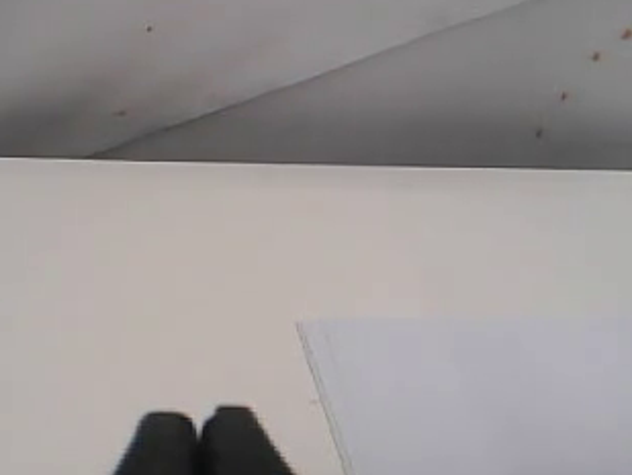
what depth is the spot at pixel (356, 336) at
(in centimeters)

53.6 centimeters

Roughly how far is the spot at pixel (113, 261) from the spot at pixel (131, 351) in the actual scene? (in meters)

0.094 meters

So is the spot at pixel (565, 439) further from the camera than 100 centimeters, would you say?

no

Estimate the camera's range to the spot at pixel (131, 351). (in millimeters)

499 millimeters

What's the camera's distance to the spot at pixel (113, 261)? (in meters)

0.578 meters

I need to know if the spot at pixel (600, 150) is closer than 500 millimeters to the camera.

no

